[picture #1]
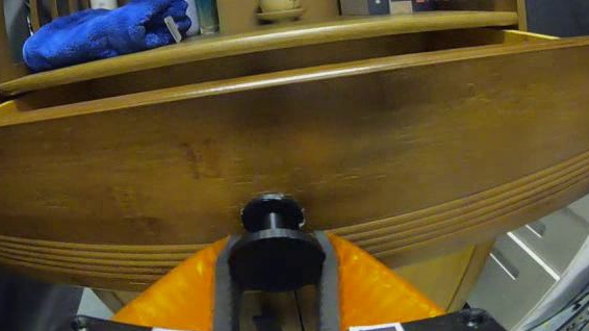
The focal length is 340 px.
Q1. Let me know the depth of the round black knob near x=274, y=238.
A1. Approximately 123 mm

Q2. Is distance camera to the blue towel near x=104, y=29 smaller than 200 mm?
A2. No

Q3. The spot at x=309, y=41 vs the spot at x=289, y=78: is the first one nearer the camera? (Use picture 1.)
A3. No

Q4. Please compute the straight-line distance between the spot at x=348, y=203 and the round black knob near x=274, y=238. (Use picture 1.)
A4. Approximately 60 mm

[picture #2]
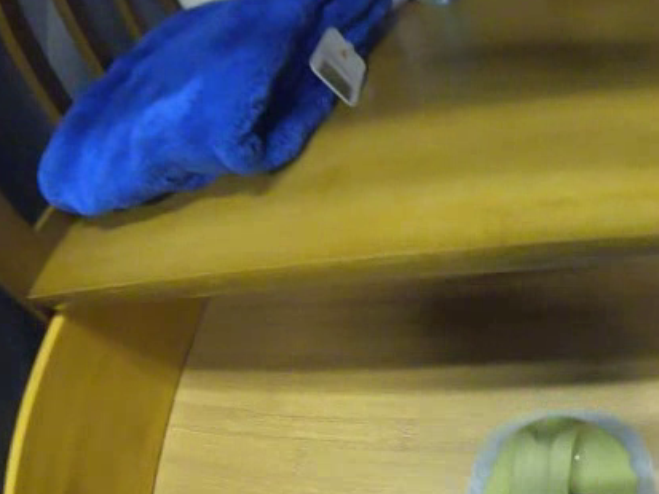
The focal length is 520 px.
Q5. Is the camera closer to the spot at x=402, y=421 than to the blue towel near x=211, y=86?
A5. No

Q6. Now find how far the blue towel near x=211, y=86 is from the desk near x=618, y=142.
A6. Approximately 167 mm

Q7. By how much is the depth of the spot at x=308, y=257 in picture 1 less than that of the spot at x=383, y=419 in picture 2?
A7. 142 mm

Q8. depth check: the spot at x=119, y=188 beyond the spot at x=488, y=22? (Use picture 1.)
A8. No

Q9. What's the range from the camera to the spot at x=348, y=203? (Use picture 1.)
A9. Approximately 171 mm

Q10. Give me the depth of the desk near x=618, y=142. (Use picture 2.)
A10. Approximately 169 mm

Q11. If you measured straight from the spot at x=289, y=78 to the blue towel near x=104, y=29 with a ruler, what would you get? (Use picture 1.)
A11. Approximately 262 mm

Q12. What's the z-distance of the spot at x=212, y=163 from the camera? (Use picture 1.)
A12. Approximately 152 mm

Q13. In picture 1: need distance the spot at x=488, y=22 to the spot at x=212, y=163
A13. Approximately 300 mm

